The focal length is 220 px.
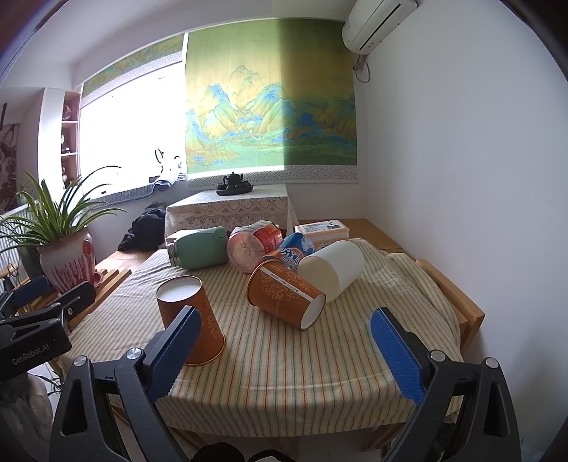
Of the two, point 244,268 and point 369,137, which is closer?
point 244,268

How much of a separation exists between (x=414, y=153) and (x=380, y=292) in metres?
1.092

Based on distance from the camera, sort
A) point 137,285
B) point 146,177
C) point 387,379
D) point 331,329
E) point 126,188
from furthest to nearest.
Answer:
point 146,177, point 126,188, point 137,285, point 331,329, point 387,379

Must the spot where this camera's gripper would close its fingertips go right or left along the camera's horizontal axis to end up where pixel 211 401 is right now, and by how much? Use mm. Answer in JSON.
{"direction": "left", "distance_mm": 73}

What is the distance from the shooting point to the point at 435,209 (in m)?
0.913

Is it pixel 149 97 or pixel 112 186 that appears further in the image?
pixel 112 186

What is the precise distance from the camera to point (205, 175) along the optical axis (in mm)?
1736

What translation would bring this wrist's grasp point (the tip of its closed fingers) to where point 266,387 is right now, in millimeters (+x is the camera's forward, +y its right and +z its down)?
(57, -20, 105)

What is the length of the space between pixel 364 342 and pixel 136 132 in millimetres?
2917

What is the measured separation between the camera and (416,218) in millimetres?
1096

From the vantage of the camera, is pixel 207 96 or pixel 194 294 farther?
pixel 207 96

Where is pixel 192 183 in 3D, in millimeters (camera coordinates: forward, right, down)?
(1736, -805, -548)

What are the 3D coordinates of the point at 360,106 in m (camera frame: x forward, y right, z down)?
(1.519, 0.646, -1.191)

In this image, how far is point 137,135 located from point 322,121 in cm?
212.1

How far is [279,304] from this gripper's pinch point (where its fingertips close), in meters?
0.133

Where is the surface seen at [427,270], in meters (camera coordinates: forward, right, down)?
(0.424, 0.327, 0.055)

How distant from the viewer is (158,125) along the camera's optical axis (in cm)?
190.4

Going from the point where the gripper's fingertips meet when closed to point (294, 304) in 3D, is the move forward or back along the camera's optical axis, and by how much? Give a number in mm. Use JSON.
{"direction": "forward", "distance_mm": 119}

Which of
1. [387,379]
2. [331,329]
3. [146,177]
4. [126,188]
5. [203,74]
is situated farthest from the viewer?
[146,177]

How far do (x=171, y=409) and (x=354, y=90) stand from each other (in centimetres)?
211.6

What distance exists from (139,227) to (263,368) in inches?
60.38

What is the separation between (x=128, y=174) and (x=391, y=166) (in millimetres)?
2825

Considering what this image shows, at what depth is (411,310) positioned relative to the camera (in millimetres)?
271

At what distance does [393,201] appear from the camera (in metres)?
1.359

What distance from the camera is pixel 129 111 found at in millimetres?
1792

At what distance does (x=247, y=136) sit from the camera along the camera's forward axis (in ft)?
5.329

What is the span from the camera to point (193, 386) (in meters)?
0.181
